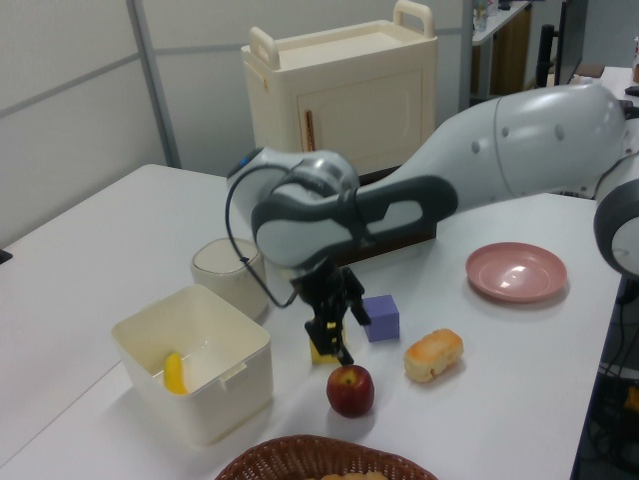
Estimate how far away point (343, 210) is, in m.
0.677
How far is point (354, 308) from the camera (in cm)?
99.0
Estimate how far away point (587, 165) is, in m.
0.594
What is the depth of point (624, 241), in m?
0.555
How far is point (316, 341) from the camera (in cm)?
89.4
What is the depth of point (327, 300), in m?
0.909
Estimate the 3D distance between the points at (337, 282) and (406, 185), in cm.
28.8
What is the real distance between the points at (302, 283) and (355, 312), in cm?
14.5
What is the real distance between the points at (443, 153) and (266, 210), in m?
0.216
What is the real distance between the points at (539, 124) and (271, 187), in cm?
35.8
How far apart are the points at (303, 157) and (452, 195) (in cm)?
23.3
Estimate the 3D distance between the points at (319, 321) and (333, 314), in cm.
4.1
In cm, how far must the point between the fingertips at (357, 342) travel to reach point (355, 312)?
5.1
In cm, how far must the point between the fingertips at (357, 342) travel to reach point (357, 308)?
5.5
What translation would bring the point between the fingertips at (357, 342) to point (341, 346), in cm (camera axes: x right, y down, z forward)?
-2.8, -0.4, -6.0
